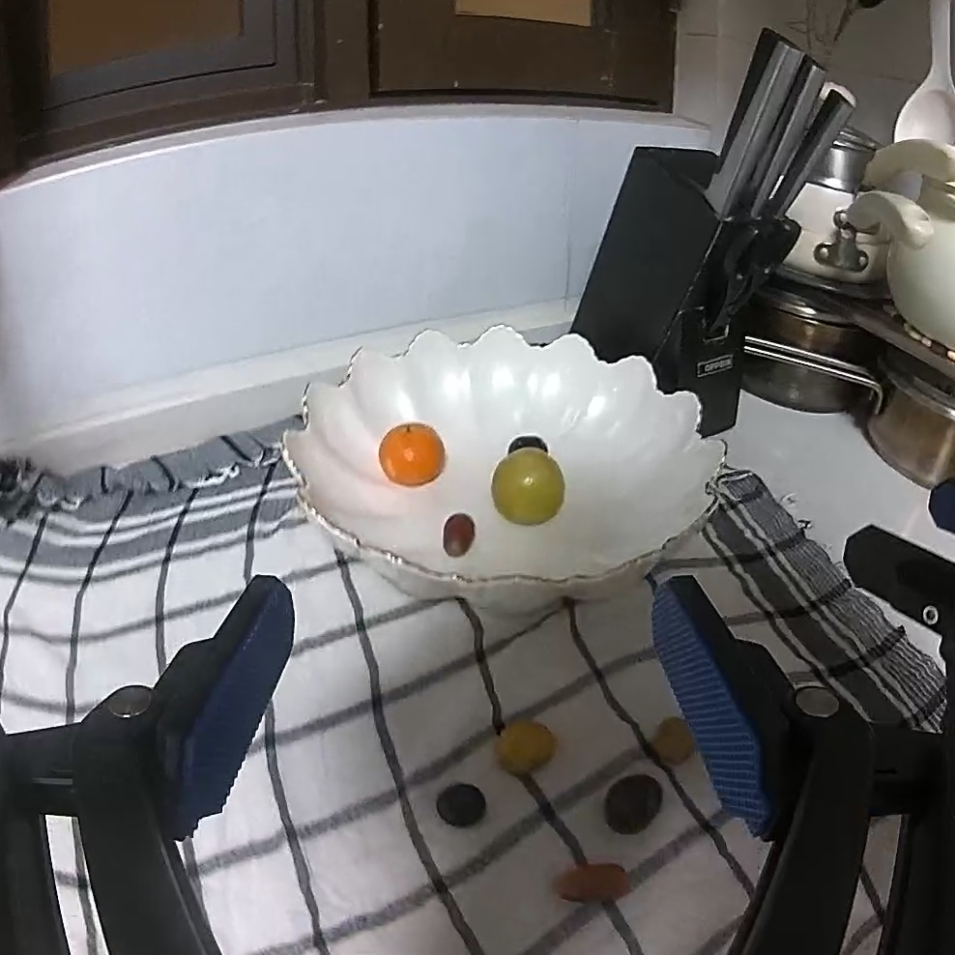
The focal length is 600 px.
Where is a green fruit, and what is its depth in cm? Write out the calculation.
Position in the image: (527, 485)
Edge pixels: (528, 448), (528, 524)
Apparent size = 524 - 448 = 76 px
Physical size ~ 4.8 cm
Depth = focal length * physical size / apparent size = 600 * 4.8 / 76 = 37.9 cm
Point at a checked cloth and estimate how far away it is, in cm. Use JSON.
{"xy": [43, 593], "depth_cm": 31.7}
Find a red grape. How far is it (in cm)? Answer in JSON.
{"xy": [459, 534], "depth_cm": 35.8}
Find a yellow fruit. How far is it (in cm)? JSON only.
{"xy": [524, 745], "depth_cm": 24.0}
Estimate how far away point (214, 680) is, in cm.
7.9
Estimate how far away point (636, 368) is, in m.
0.45
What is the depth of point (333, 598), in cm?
33.7
